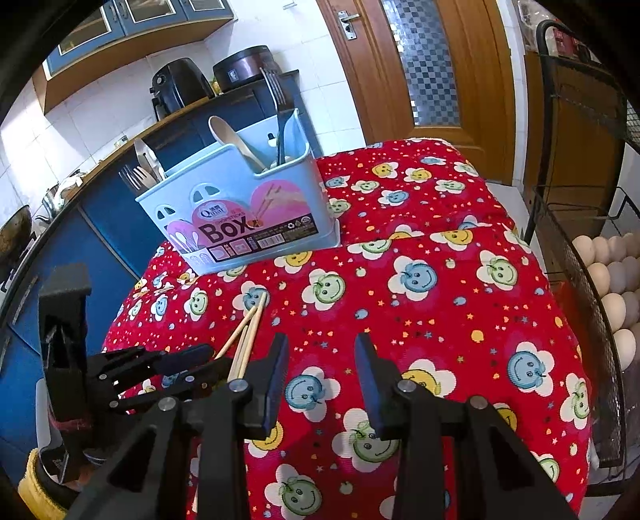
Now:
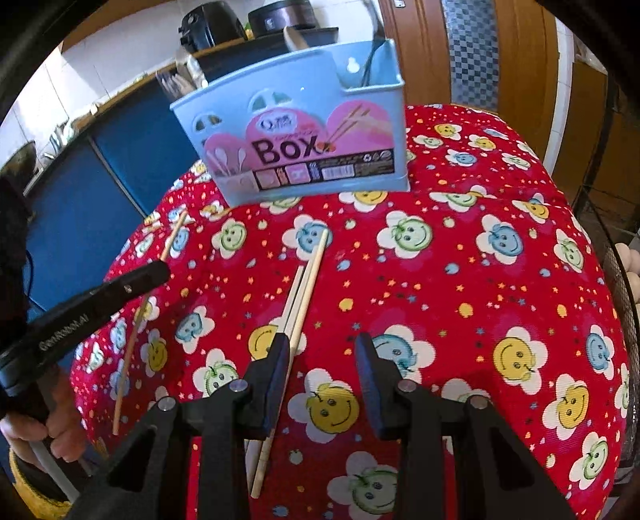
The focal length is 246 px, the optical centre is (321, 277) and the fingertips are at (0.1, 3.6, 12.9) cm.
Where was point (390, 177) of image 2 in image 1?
[315, 236]
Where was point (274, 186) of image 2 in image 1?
[225, 258]
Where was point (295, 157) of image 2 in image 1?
[234, 234]
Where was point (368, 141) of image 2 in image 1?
[288, 211]
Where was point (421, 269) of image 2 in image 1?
[334, 318]
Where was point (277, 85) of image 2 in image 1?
[207, 180]
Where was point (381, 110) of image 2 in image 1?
[291, 184]
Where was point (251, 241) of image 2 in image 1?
[211, 307]
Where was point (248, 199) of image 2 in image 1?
[209, 269]
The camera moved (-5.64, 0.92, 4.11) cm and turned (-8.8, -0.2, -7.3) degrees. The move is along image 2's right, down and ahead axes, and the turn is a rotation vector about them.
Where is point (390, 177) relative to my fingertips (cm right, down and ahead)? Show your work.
Match in image 1: (315, 236)
Lens distortion: too large to triangulate
Estimated depth ~ 19.2 cm
Right of the camera ~ 6.0 cm
Down from the camera ~ -8.6 cm
From the fingertips = (right, down, depth) - fingertips = (6.0, -8.6, 19.2) - (0.1, 3.6, 12.9) = (5.9, -12.2, 6.3) cm
Between the fingers? no
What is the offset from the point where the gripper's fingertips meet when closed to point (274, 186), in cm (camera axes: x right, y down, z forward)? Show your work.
Match in image 1: (225, 258)
Lens distortion: too large to triangulate
Estimated depth ~ 21.1 cm
Right of the camera ~ -4.2 cm
Down from the camera ~ -8.3 cm
From the fingertips = (right, down, depth) - fingertips = (-4.2, -8.3, 21.1) - (0.1, 3.6, 12.9) = (-4.3, -11.9, 8.2) cm
Between the fingers? no
